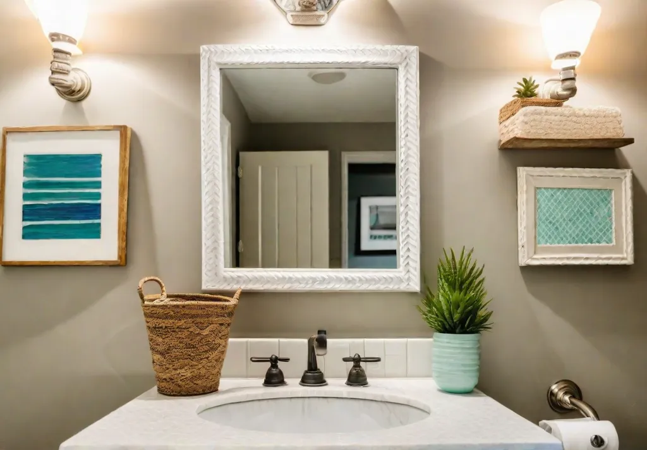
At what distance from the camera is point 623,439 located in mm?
1525

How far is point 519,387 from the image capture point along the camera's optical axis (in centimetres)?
153

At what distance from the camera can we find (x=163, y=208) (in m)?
1.55

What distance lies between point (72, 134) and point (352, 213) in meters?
0.84

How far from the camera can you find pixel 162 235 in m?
1.55

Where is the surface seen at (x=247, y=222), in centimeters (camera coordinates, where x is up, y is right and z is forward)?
(1, -22, 153)

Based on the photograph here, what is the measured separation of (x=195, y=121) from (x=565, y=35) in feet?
3.43

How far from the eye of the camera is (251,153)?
5.04ft

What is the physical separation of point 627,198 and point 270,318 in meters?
1.08

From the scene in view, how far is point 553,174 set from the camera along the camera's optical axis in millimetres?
1530

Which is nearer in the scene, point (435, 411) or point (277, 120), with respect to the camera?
point (435, 411)

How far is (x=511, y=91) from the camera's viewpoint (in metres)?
1.57

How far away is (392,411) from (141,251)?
824 mm

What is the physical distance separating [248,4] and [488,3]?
0.70 meters

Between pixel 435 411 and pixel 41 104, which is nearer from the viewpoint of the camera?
pixel 435 411

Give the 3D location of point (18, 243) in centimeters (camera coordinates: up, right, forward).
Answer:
(-5, -88, 154)

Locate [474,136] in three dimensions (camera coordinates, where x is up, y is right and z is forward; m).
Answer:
(0.26, 0.44, 1.56)

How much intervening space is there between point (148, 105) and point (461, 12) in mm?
959

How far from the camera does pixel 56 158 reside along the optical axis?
5.09ft

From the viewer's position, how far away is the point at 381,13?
157 cm

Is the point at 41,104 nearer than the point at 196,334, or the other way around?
the point at 196,334
